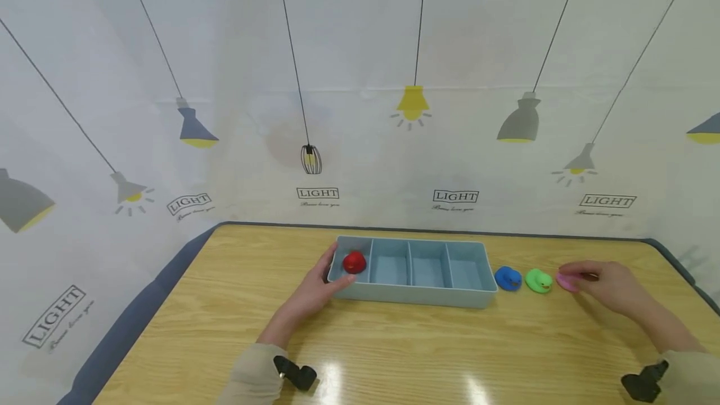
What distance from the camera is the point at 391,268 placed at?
22.98 inches

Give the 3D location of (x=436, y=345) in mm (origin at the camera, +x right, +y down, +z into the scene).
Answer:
(126, 258, 461)

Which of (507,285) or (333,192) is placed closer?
(507,285)

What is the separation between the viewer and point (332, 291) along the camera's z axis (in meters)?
0.470

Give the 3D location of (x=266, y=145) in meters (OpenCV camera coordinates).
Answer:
(-0.179, -0.124, 0.543)

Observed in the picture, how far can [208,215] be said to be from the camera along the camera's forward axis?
2.182 feet

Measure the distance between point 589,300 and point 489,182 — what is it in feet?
0.955

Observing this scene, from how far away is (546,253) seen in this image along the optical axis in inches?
24.16

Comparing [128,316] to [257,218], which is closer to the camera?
[128,316]

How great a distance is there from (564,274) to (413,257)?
27.8 centimetres

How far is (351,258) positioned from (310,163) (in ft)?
0.747

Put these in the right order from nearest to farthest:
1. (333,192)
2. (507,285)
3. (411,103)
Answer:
(411,103) → (507,285) → (333,192)

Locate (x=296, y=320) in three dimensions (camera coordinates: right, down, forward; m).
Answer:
(-0.098, 0.204, 0.439)

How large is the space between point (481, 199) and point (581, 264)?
0.207 meters

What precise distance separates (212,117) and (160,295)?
0.398 m

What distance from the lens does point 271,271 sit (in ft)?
1.968

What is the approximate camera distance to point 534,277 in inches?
20.37

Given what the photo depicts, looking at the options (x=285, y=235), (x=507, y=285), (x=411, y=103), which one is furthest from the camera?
(x=285, y=235)

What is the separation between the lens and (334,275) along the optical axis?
58.9cm

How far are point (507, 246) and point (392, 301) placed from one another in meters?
0.307

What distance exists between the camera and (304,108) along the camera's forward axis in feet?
1.628

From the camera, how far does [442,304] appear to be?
51.7cm

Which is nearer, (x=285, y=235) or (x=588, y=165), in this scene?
(x=588, y=165)
